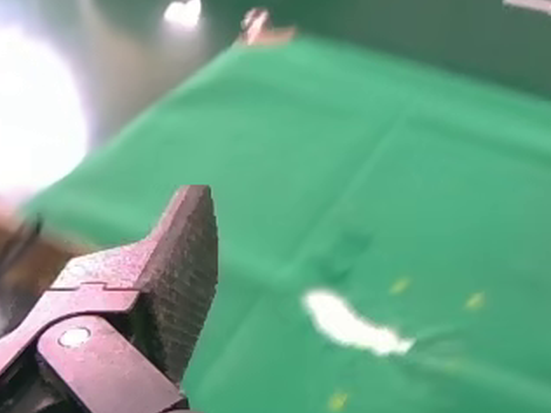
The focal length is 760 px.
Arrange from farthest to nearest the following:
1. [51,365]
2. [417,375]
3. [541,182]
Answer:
[541,182]
[417,375]
[51,365]

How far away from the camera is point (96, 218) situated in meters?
0.694

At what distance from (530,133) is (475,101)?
0.078m

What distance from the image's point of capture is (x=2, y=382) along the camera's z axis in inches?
4.32

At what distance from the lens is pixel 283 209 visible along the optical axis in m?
0.700

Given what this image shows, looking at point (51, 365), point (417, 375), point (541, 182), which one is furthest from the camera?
point (541, 182)

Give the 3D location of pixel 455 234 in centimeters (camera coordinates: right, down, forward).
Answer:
(16.3, 2.6, 67.2)

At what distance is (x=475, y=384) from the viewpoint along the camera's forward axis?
1.807ft

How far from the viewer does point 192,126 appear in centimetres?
79.5

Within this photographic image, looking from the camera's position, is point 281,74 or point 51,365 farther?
point 281,74

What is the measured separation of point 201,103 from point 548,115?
0.379m

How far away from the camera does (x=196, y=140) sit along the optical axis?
0.778m

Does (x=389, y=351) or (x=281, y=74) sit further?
(x=281, y=74)

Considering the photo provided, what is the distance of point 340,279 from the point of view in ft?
2.080

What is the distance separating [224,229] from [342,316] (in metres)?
0.141

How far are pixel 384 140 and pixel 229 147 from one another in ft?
0.514

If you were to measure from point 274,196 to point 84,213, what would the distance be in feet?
0.538

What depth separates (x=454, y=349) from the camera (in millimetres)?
575

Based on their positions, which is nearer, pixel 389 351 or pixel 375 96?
pixel 389 351

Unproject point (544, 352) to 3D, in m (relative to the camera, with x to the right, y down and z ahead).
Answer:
(0.208, 0.114, 0.567)

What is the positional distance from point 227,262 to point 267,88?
270mm

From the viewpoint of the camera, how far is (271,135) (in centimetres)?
78.5

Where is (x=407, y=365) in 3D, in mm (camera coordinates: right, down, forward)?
(99, 119, 566)
